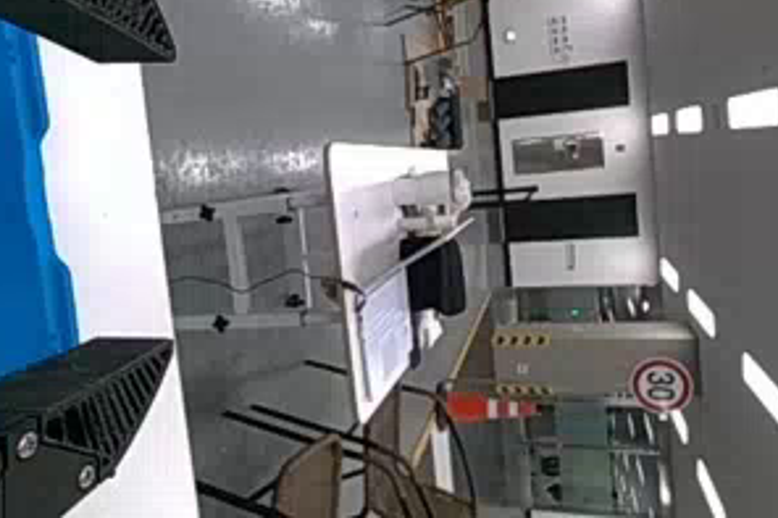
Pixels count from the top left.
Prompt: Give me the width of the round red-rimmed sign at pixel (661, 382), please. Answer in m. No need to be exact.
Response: 0.47 metres

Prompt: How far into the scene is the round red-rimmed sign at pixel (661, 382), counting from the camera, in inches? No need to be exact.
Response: 176 inches

